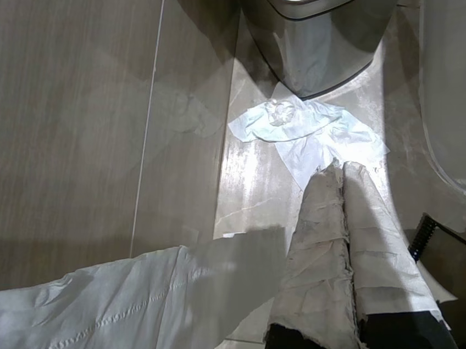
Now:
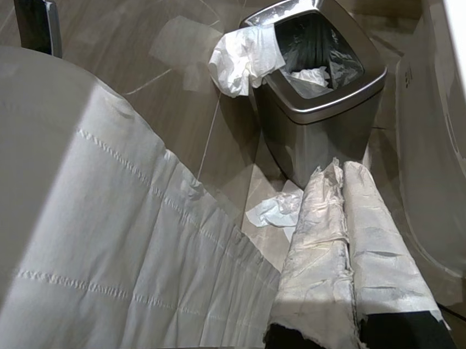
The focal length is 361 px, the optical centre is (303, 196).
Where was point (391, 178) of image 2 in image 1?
[409, 78]
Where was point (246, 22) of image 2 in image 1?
out of view
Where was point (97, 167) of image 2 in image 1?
out of view
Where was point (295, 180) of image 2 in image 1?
[288, 83]
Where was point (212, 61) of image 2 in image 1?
out of view
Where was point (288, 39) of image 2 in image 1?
out of view
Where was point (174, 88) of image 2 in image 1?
out of view
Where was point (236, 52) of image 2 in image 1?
out of view
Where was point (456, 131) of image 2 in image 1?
out of view
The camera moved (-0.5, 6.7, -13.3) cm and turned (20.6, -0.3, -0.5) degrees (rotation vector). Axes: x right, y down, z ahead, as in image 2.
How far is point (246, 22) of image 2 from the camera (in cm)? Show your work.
Match in image 1: out of view, so can't triangulate
Depth ≈ 54.4 cm
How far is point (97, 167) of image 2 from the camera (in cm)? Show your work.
Match in image 1: out of view, so can't triangulate
Depth ≈ 13.5 cm
